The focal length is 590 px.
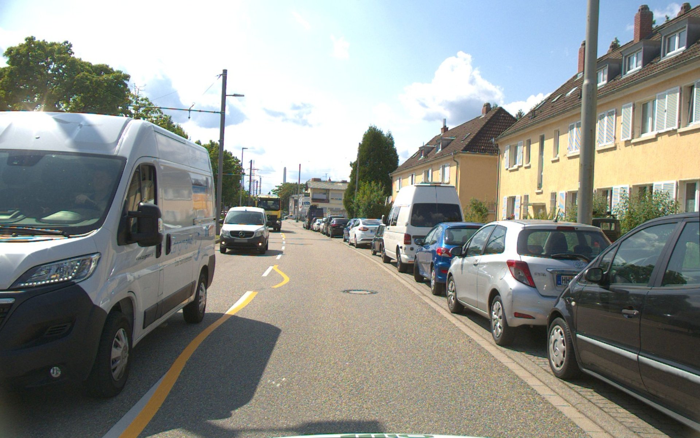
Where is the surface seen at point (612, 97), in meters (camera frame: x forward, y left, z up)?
(23.06, -10.07, 4.41)

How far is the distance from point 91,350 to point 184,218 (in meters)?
2.51

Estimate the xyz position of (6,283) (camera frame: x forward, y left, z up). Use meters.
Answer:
(4.59, 2.73, -0.51)

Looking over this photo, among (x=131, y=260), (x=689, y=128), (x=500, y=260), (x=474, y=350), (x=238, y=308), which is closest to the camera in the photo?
(x=131, y=260)

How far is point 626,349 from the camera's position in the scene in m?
4.62

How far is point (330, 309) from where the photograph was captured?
9719mm

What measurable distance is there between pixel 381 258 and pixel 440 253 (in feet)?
33.5

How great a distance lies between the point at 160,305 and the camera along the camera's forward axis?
614 cm

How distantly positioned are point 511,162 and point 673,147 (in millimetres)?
15538

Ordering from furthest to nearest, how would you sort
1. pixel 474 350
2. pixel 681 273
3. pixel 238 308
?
pixel 238 308 → pixel 474 350 → pixel 681 273

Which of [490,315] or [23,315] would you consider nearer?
[23,315]

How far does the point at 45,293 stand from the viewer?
4606mm

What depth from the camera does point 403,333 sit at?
308 inches

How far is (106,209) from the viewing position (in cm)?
628

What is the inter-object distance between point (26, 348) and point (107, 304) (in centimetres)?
65

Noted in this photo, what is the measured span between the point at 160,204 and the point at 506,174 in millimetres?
31053

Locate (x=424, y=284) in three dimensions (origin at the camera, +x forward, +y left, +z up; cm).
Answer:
(1367, -160, -152)

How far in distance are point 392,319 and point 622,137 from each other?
17.1 meters

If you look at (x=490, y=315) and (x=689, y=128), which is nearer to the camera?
(x=490, y=315)

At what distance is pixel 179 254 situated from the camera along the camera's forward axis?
270 inches

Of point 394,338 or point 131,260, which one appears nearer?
point 131,260

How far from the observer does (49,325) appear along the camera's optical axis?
4558mm

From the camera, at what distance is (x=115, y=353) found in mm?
4956
